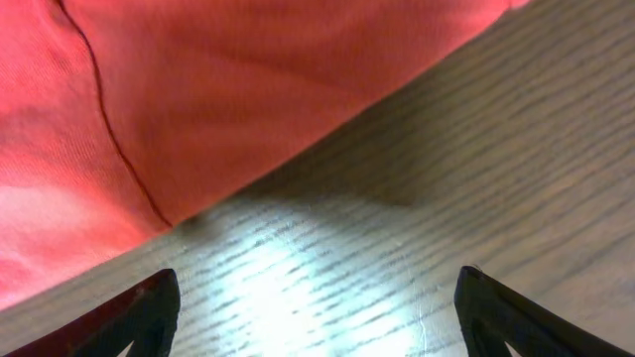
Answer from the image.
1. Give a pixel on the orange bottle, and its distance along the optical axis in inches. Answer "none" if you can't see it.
none
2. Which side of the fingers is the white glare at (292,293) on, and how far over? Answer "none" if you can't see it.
Left: 0.3 inches
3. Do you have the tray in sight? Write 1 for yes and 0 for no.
0
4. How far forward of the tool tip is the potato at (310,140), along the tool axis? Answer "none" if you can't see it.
none
